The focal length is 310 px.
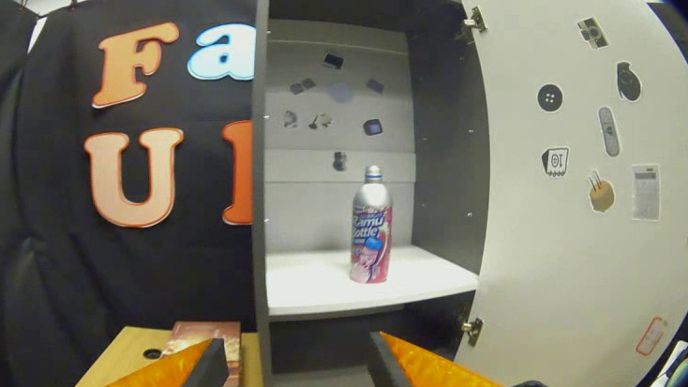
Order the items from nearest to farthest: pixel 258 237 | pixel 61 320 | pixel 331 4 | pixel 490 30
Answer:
pixel 258 237 → pixel 490 30 → pixel 331 4 → pixel 61 320

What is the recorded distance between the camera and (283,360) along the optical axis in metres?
0.495

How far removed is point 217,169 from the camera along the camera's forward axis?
2.545 ft

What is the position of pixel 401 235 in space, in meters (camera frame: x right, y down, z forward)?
(0.142, 0.115, 0.728)

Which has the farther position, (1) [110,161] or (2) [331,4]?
(1) [110,161]

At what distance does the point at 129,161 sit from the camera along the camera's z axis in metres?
0.706

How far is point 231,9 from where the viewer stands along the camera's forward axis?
0.787m

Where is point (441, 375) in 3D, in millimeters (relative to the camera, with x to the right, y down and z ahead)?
(44, 83, 99)

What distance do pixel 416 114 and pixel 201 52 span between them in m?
0.664

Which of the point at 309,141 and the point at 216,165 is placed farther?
the point at 216,165

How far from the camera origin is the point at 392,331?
0.627 meters

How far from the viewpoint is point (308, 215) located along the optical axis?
2.192ft

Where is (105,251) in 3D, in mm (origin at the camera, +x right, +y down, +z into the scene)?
(-716, 195, 695)

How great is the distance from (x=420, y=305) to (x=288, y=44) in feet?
2.491

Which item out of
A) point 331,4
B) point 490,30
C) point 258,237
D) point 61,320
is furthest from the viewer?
point 61,320

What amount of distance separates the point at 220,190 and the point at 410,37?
0.693m

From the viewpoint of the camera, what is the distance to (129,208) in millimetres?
713

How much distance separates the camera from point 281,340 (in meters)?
0.570

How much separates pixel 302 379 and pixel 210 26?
1101 mm

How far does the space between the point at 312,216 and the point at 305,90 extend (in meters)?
0.328

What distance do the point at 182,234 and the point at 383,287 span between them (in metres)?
0.602

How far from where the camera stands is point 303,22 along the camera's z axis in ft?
2.056

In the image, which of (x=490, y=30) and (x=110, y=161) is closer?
(x=490, y=30)
